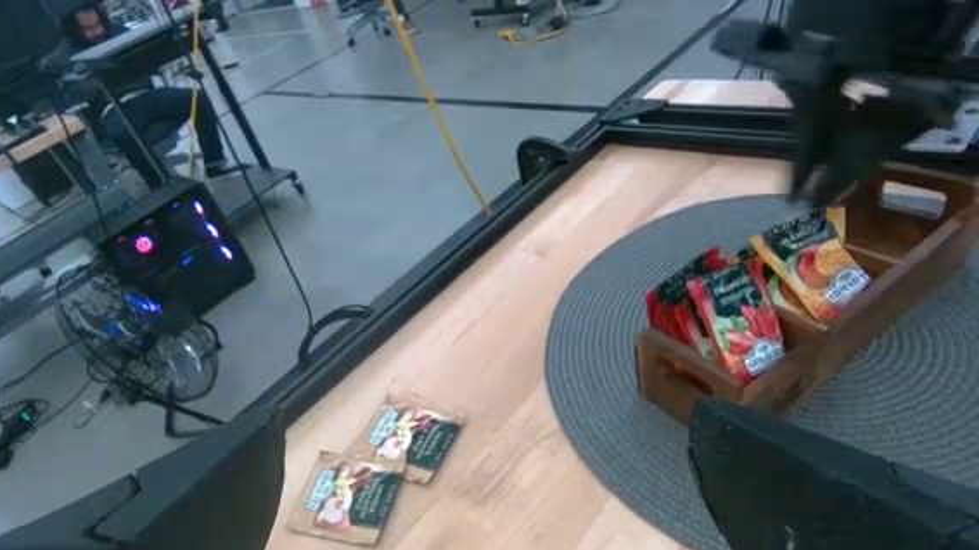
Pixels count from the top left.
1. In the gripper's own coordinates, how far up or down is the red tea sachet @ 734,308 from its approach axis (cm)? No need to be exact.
Down: 5 centimetres.
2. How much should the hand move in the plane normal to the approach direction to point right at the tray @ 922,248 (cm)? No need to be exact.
Right: 30 centimetres / down: 2 centimetres.
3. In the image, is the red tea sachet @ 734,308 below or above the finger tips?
Above.
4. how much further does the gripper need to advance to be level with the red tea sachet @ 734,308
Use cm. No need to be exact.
22 centimetres.
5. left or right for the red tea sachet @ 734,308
Right.
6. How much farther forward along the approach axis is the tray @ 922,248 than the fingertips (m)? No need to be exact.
0.25 metres.
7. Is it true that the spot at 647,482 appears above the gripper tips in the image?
No.
